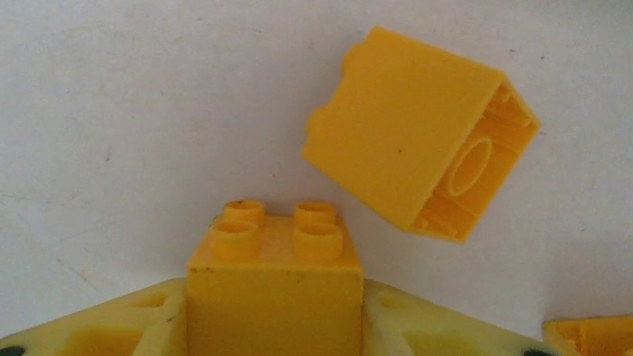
Operator: For my lab report, what is the width of the yellow lego at (424,128)?
Robot: 0.041m
Operator: Estimate the camera's range to the yellow lego at (424,128).
Robot: 0.079m
